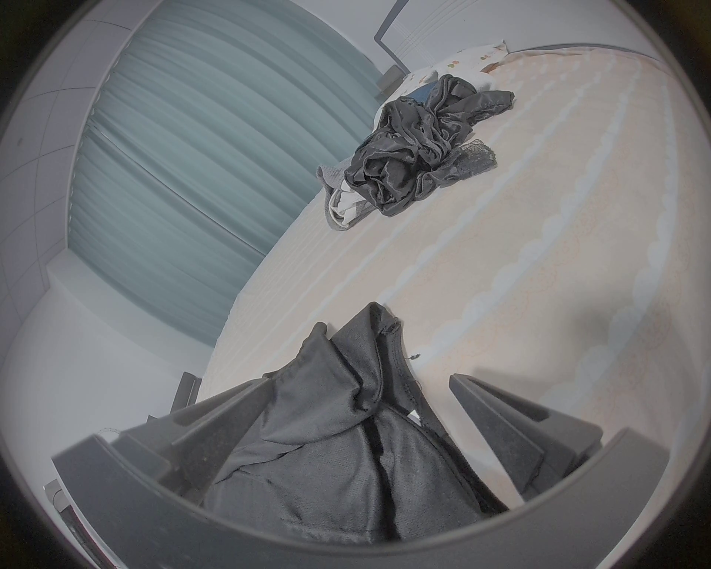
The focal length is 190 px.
1. Is the spot at pixel (468, 330) more distant from the camera than 50 millimetres? (Y/N)
Y
2. Estimate how far the spot at pixel (385, 233) lies from the spot at pixel (301, 450) in the physical scene. (in millimeters)
268 millimetres
3. Need to know the nearer one: the spot at pixel (209, 306) or the spot at pixel (269, 165).
the spot at pixel (269, 165)
4. For my depth test, please say which of the spot at pixel (385, 233) and the spot at pixel (301, 450) is the farther object.
the spot at pixel (385, 233)
5. Given the spot at pixel (242, 296) and the spot at pixel (379, 150), return the one closer to the camera.
the spot at pixel (379, 150)
